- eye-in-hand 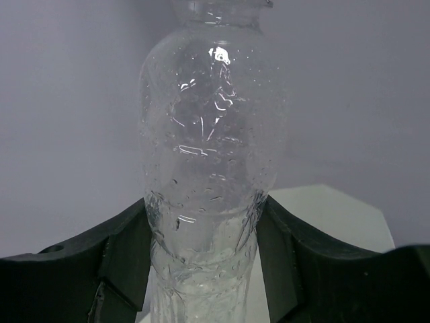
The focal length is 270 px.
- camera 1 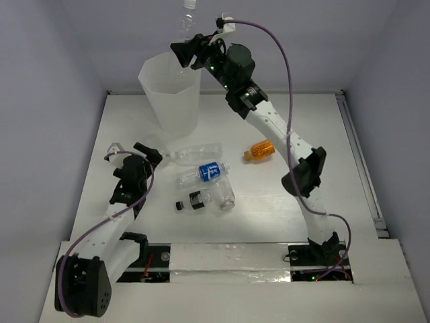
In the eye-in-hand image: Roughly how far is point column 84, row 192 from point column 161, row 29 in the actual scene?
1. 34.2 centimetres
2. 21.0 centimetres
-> 1
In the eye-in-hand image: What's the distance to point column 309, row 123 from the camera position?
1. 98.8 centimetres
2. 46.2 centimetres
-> 2
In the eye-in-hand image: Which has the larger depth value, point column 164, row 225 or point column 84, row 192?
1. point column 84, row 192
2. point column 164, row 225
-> 1
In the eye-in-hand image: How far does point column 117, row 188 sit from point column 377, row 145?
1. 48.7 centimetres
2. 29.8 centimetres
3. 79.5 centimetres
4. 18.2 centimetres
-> 1
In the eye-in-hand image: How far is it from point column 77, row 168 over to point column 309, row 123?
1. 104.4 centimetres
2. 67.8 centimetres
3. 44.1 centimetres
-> 3
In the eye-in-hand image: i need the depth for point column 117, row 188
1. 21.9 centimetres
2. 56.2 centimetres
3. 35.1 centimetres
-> 2
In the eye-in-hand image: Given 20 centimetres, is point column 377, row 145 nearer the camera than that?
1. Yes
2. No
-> 2
